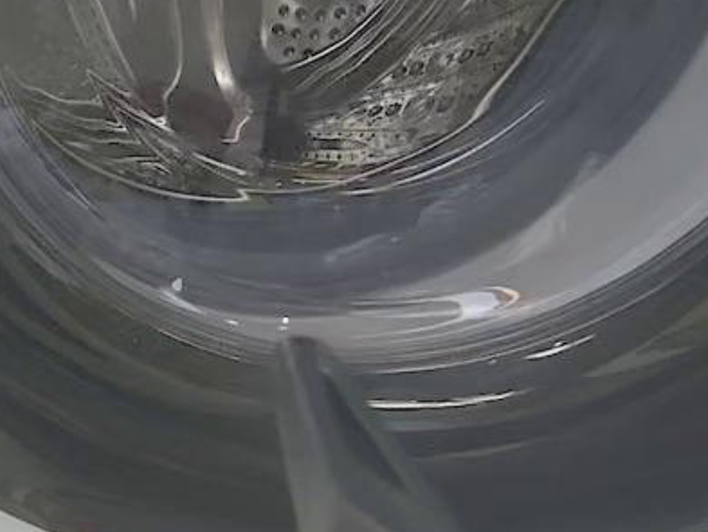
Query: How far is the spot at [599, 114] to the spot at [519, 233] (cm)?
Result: 6.0 cm
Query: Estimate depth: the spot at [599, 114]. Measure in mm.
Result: 422 mm
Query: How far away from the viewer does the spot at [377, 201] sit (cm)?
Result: 43.1 cm
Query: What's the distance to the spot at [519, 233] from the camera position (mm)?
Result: 434 mm
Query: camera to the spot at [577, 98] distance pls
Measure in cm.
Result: 42.6 cm
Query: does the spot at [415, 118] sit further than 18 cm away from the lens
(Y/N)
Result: Y
